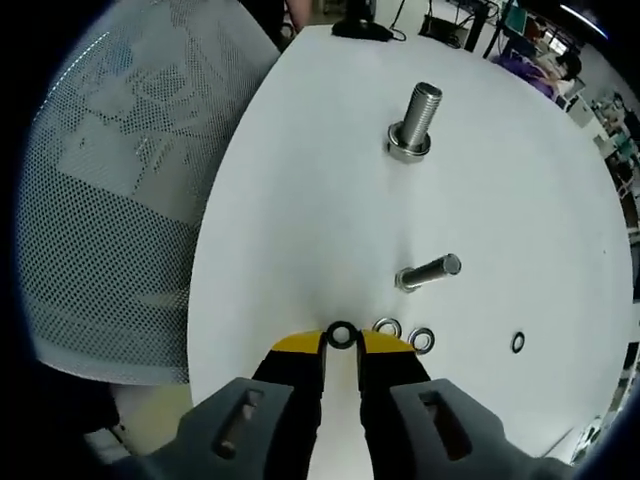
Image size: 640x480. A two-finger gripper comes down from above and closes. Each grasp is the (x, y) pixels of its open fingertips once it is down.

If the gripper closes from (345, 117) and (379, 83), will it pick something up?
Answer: No

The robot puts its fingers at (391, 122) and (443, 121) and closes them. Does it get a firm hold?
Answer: Yes

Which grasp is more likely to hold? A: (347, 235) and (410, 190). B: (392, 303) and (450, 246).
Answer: B

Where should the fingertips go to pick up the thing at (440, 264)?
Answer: [[411, 225], [436, 321]]

